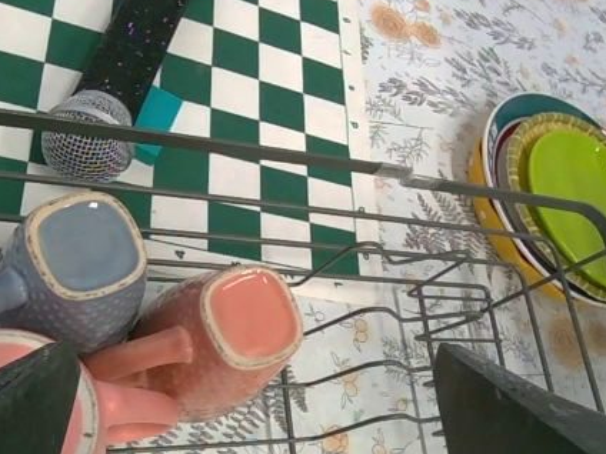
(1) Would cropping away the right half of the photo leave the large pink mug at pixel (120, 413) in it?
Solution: yes
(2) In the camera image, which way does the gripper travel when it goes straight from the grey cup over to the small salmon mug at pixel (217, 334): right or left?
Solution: right
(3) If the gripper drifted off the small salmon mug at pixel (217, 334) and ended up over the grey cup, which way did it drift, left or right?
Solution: left
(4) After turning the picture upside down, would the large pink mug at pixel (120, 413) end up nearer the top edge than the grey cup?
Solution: yes
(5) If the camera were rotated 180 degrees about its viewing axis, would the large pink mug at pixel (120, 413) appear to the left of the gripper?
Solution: no
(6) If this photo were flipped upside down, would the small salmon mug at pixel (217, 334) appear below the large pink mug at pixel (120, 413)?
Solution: yes
